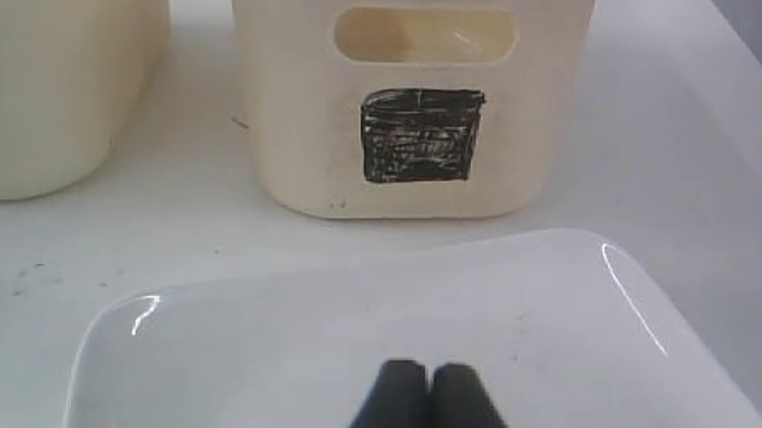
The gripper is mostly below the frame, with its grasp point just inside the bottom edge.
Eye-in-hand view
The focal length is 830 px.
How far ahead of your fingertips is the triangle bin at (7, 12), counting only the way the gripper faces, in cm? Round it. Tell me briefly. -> 25 cm along the approach axis.
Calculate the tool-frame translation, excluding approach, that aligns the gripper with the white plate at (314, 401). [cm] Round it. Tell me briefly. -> Move the gripper 4 cm left and 12 cm down.
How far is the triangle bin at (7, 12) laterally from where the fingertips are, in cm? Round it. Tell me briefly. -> About 17 cm left, I think.
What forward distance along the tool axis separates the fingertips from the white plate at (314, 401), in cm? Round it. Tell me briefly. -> 18 cm ahead.
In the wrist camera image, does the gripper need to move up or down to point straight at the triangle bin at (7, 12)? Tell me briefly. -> The gripper should go up.
